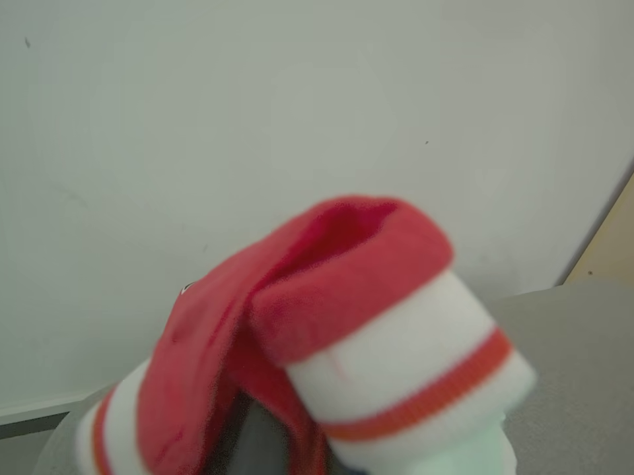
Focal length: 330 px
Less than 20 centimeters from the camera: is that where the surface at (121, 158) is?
No.

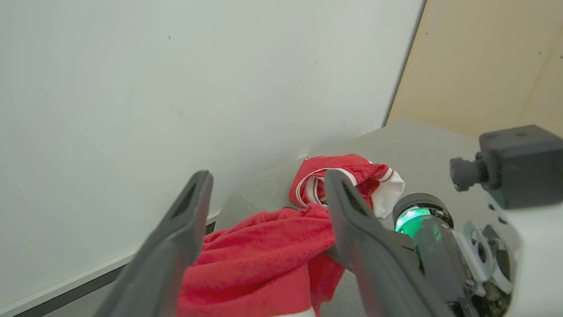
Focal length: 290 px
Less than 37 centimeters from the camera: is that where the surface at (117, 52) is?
No.

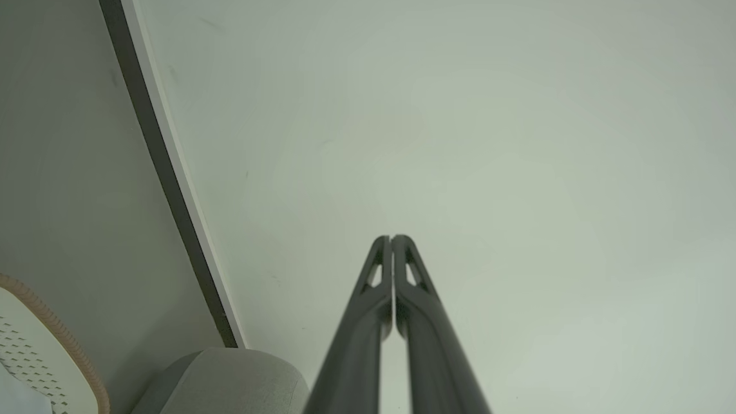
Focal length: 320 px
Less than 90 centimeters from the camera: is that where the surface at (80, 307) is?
Yes.

